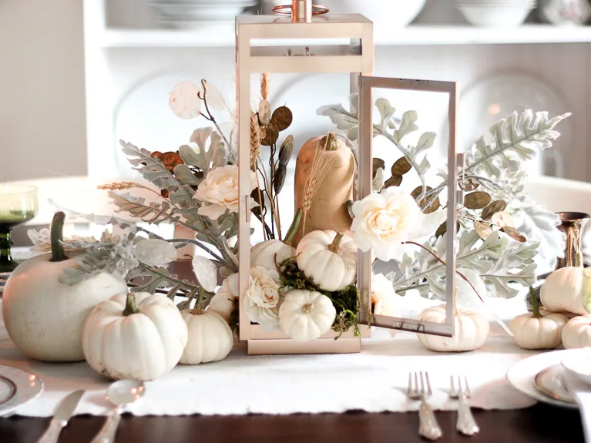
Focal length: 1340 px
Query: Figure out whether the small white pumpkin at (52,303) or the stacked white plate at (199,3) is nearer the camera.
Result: small white pumpkin
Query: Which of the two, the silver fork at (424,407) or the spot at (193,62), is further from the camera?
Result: spot at (193,62)
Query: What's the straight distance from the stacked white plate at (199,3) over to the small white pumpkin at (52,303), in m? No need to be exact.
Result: 1.9
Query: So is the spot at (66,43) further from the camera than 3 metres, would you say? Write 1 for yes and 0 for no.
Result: 1
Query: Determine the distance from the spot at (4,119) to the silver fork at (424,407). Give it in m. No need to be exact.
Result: 2.6
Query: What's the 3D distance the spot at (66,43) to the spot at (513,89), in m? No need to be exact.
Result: 1.4
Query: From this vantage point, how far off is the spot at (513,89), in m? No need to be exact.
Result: 4.1
